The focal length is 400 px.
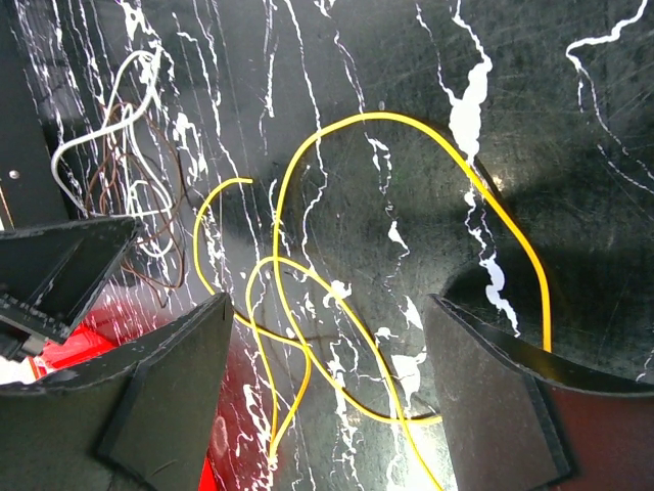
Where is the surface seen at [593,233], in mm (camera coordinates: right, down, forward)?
(73, -5, 111)

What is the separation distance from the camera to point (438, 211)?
14.3 centimetres

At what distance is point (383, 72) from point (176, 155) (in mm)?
177

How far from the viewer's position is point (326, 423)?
230 millimetres

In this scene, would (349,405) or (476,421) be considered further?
(349,405)

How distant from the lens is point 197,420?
10.9 cm

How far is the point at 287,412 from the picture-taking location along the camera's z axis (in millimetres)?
258

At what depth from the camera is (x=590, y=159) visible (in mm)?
106

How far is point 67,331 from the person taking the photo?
21.8cm

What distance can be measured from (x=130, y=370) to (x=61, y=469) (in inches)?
0.85

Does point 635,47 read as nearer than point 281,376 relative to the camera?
Yes

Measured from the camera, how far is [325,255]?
0.627 feet

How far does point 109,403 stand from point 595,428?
0.242 feet

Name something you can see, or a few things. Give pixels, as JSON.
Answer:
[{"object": "yellow cable", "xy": [410, 121]}]

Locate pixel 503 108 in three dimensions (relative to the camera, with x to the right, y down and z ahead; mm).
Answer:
(51, -42, 118)

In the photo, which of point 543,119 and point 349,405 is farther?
point 349,405

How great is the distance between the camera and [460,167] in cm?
13.3

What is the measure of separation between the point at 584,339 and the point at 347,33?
0.132 meters
